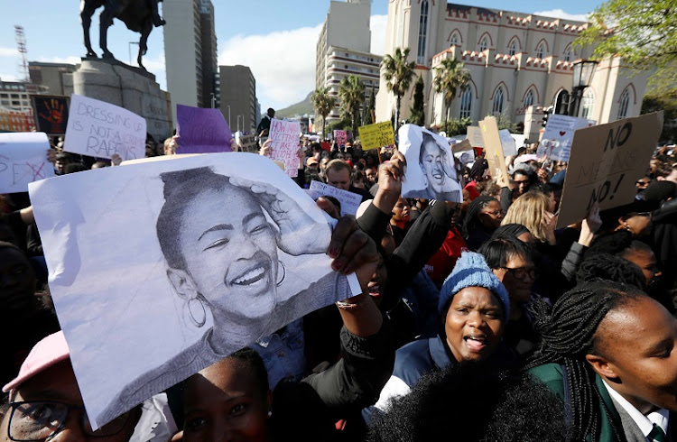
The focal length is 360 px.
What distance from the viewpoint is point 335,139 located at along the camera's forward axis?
14547mm

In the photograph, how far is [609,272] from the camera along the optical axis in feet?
7.47

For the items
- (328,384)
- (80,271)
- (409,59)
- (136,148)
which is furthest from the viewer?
(409,59)

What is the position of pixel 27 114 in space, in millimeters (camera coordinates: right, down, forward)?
(-13935, -4793, 16234)

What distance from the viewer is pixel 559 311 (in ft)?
5.15

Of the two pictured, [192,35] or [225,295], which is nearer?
[225,295]

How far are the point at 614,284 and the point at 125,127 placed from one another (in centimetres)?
434

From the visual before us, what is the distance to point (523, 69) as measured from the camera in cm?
4528

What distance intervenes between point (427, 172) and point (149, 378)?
240 centimetres

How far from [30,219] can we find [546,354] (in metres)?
3.43

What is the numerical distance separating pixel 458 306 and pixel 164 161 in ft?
5.05

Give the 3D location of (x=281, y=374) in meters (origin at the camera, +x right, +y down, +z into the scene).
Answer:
(-0.26, 0.71, 1.67)

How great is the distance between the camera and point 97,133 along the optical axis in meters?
3.68

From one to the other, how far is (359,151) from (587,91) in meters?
39.9

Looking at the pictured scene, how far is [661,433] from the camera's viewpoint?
1.31 m

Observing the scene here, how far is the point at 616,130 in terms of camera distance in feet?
8.89

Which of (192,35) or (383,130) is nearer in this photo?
(383,130)

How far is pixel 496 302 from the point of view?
183cm

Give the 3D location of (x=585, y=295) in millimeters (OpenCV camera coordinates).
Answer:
(1016, 307, 1491)

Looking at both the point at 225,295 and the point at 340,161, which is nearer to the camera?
the point at 225,295

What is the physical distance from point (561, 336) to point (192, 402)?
1.43 m

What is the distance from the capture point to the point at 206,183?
3.10 ft

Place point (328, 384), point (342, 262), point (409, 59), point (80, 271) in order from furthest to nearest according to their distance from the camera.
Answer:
point (409, 59) → point (328, 384) → point (342, 262) → point (80, 271)
